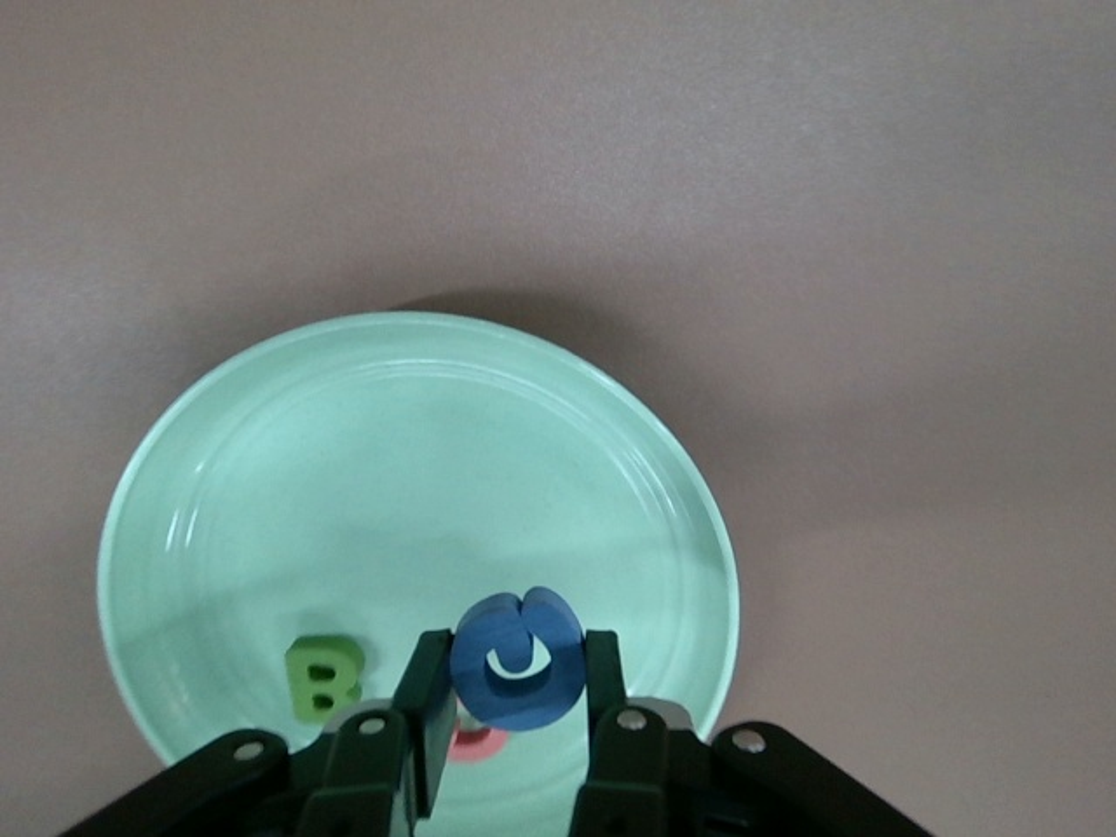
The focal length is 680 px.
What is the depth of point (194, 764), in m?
0.105
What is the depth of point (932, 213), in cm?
20.1
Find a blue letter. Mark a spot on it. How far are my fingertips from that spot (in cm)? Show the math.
Where the fingertips would meet: pixel (517, 667), depth ≈ 16.4 cm
Blue letter: pixel (517, 660), depth ≈ 15.0 cm
Ahead = object depth − fingertip depth = 15.0 − 16.4 = -1.4 cm
Right of the fingertips ≈ 0.1 cm
Down from the fingertips ≈ -0.7 cm
Total distance = √(ahead² + right² + down²) = √((-1.4)² + 0.1² + (-0.7)²) = 1.6 cm
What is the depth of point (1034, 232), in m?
0.202
